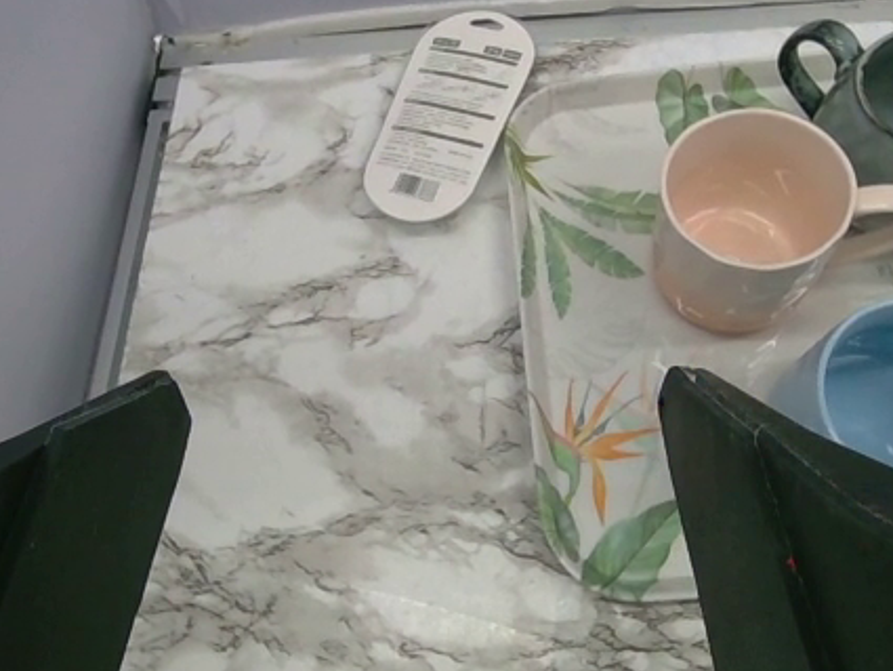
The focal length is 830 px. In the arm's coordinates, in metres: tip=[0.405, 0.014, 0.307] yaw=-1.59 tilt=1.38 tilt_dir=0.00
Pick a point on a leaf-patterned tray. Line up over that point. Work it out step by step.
Leaf-patterned tray: at (587, 141)
Spot straight below the gripper: (506, 605)
Offset right in the image: about 0.061 m
Offset up in the image: about 0.266 m
Image right, in the arm's axes = (cos(yaw), sin(yaw)) = (cos(-1.59), sin(-1.59)) = (-0.019, -1.000)
Image up, in the arm's axes = (-sin(yaw), cos(yaw)) = (1.000, -0.019)
Move = offset right * image right + offset up * image up = 0.061 * (-0.019, -1.000) + 0.266 * (1.000, -0.019) = (0.265, -0.066) m
New position = tip + move = (0.405, 0.014) + (0.265, -0.066) = (0.670, -0.052) m
Distance to move = sqrt(0.265^2 + (-0.066)^2) = 0.273 m
Already lined up (within 0.02 m)? 0.273 >= 0.02, so no
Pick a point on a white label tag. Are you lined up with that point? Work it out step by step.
White label tag: at (461, 85)
Spot straight below the gripper: (506, 605)
Offset right in the image: about -0.016 m
Offset up in the image: about 0.308 m
Image right, in the arm's axes = (cos(yaw), sin(yaw)) = (cos(-1.59), sin(-1.59)) = (-0.019, -1.000)
Image up, in the arm's axes = (-sin(yaw), cos(yaw)) = (1.000, -0.019)
Move = offset right * image right + offset up * image up = -0.016 * (-0.019, -1.000) + 0.308 * (1.000, -0.019) = (0.308, 0.010) m
New position = tip + move = (0.405, 0.014) + (0.308, 0.010) = (0.713, 0.024) m
Distance to move = sqrt(0.308^2 + 0.010^2) = 0.308 m
Lined up (within 0.02 m)? 0.308 >= 0.02, so no
